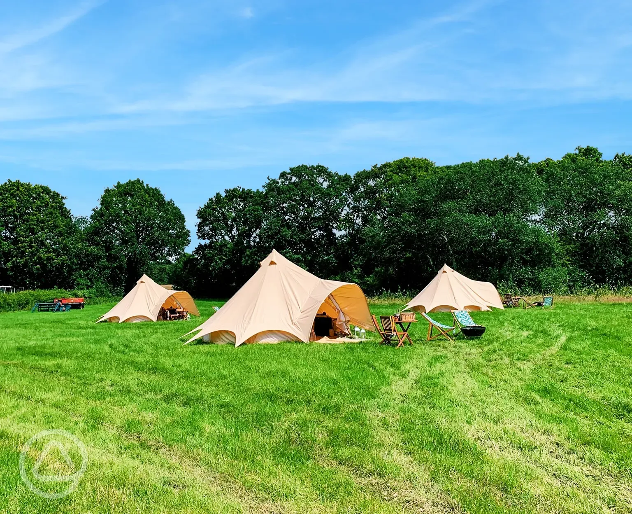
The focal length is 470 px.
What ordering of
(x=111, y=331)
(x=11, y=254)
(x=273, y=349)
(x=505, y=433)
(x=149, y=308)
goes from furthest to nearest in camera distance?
1. (x=11, y=254)
2. (x=149, y=308)
3. (x=111, y=331)
4. (x=273, y=349)
5. (x=505, y=433)

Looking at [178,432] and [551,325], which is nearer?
[178,432]

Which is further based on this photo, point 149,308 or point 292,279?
point 149,308

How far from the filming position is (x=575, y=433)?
16.9 ft

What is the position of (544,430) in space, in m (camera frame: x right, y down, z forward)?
(2.59, 1.96, 5.30)

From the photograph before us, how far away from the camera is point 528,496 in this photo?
3.81m

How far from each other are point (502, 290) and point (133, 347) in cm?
2249

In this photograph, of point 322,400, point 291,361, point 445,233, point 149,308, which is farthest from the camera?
point 445,233

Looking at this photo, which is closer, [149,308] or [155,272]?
[149,308]

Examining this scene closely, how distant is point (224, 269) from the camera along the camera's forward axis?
42.3m

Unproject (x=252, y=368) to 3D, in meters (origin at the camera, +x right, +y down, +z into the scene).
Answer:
(-1.24, 2.15, 9.04)

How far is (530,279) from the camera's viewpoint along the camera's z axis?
94.5 feet

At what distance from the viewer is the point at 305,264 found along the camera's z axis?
123 feet

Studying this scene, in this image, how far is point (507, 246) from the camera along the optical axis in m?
28.0

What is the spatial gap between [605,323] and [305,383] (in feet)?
34.2

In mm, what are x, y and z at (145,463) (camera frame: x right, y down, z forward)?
(-1672, 2028, 4590)

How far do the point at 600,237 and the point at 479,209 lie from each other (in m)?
8.02

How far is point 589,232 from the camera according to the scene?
104 ft

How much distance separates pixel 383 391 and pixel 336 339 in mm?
6555

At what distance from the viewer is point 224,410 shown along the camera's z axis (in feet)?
20.7

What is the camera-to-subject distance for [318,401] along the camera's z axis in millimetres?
6617

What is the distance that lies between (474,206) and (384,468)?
92.8 ft

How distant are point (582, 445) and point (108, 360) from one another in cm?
932
